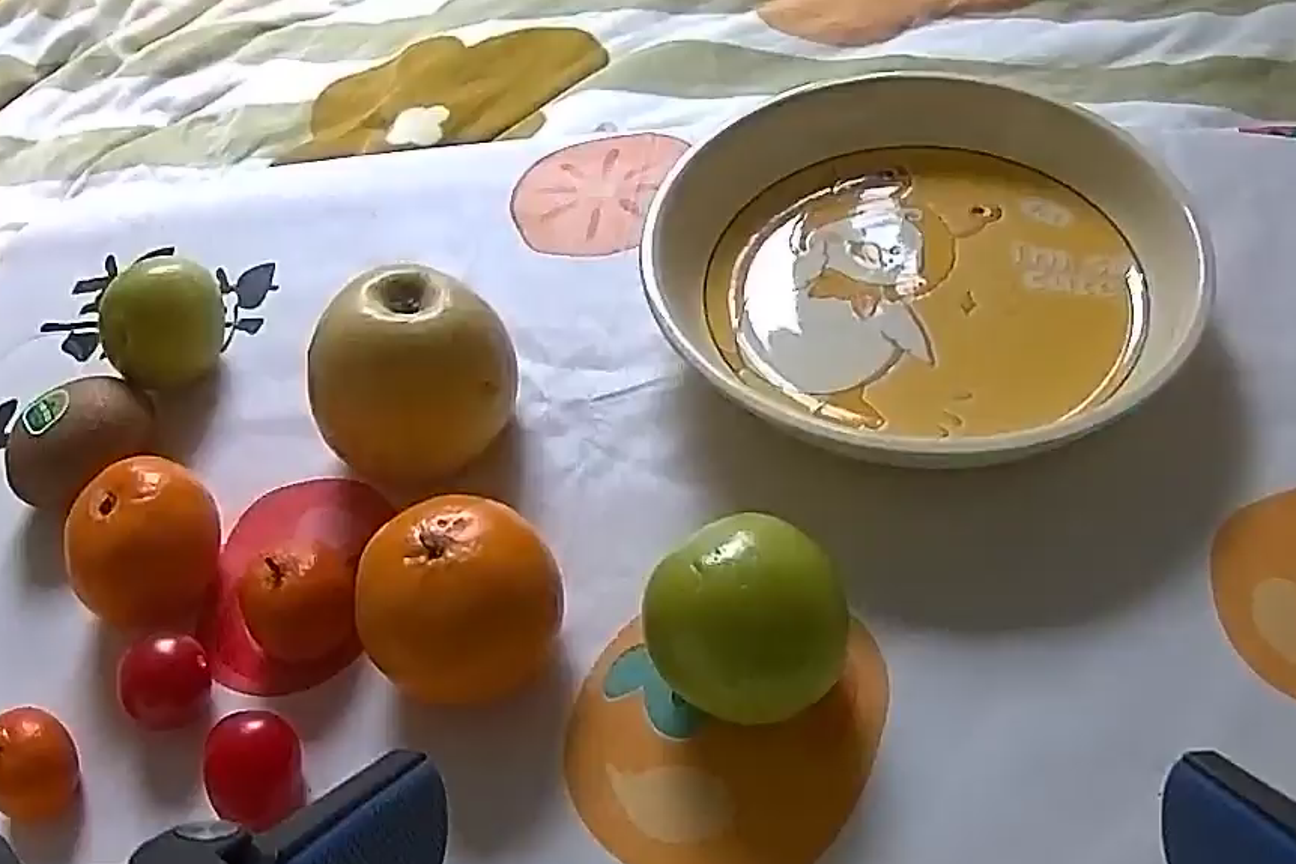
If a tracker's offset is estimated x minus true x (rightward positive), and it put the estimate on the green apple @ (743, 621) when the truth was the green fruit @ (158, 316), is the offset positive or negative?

positive

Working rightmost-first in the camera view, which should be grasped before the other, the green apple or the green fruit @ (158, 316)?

the green apple

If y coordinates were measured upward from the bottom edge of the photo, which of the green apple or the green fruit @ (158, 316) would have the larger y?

the green fruit

